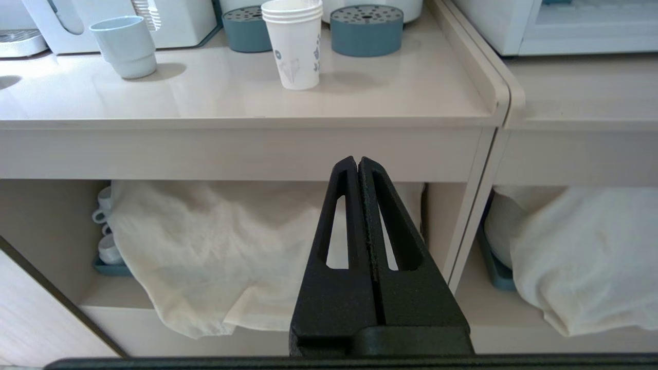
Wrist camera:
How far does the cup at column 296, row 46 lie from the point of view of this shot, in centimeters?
41.0
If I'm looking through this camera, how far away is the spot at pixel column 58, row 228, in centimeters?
72.8
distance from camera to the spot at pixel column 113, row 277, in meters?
0.824
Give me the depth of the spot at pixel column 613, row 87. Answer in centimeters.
41.2
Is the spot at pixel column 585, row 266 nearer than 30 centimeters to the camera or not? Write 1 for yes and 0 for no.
0
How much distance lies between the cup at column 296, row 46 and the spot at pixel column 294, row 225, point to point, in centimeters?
36.9
